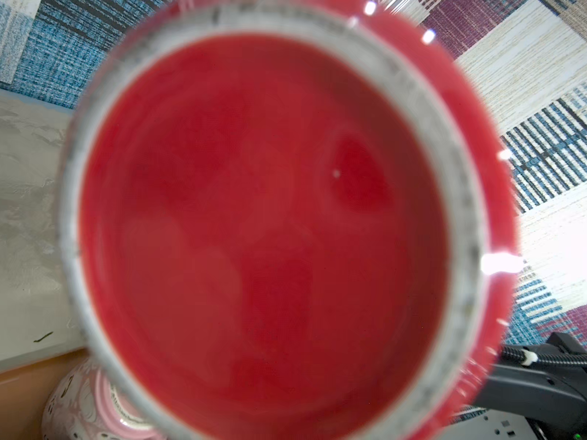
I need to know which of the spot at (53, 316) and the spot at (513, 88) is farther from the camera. spot at (513, 88)
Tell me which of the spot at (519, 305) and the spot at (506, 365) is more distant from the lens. spot at (519, 305)
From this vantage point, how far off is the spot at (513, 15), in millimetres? 548
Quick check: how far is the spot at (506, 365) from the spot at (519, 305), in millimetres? 431
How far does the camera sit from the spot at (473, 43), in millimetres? 580
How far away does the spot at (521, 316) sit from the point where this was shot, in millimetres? 575
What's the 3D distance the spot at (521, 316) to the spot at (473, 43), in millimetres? 597
